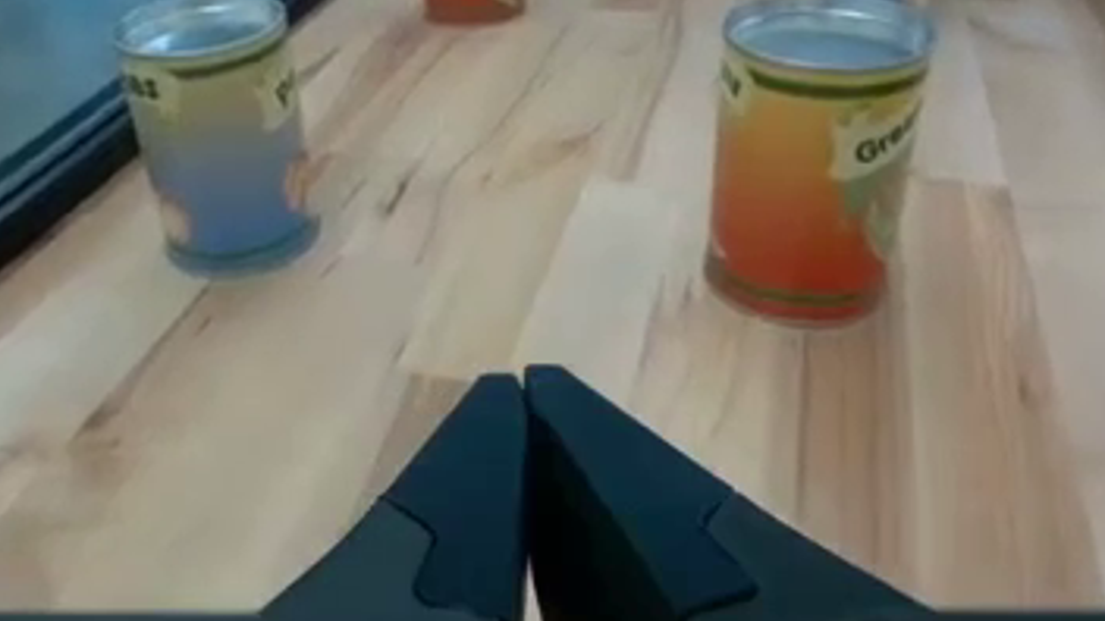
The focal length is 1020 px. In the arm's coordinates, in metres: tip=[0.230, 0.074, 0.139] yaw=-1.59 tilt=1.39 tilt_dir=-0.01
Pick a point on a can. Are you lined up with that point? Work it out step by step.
Can: at (827, 51)
Where the gripper would land, going straight down: below the picture
Offset right in the picture ≈ 0.116 m
Offset up in the picture ≈ 0.221 m
Picture right, in the arm's axes = (cos(yaw), sin(yaw)) = (cos(-1.59), sin(-1.59)) = (-0.019, -1.000)
Picture up, in the arm's axes = (-sin(yaw), cos(yaw)) = (1.000, -0.019)
Move = offset right × picture right + offset up × picture up = 0.116 × (-0.019, -1.000) + 0.221 × (1.000, -0.019) = (0.219, -0.120) m
Target = tip + move = (0.230, 0.074) + (0.219, -0.120) = (0.449, -0.046) m
Length of the move = √(0.219² + (-0.120)²) = 0.250 m
Lined up (within 0.02 m)? 0.250 ≥ 0.02, so no
